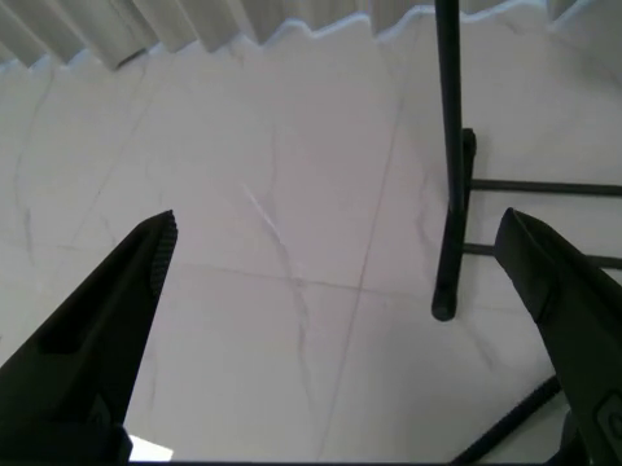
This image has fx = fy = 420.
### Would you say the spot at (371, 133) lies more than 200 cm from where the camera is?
no

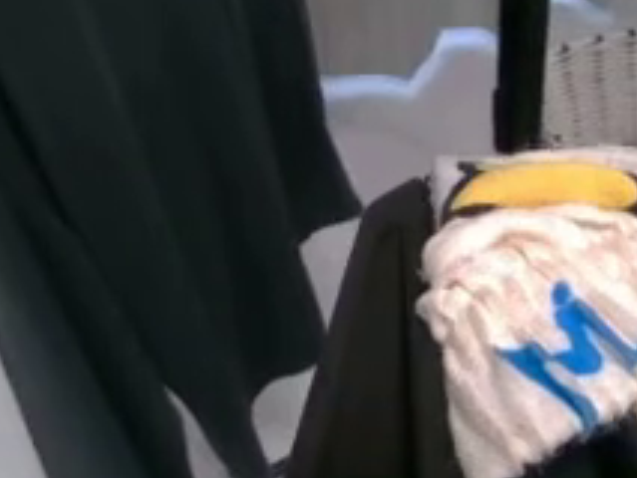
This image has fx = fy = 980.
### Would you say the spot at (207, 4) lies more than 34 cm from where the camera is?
yes

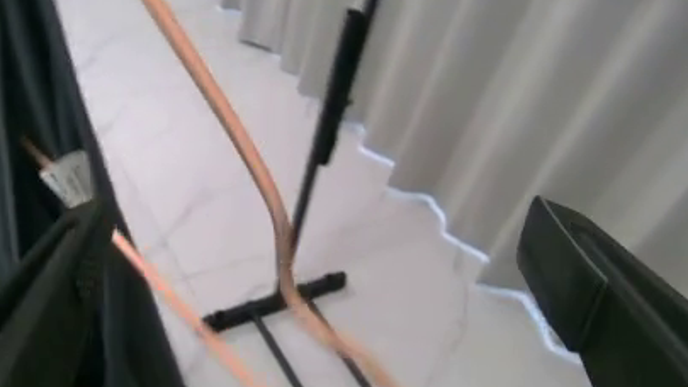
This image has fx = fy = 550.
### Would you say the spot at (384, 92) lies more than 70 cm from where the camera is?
yes

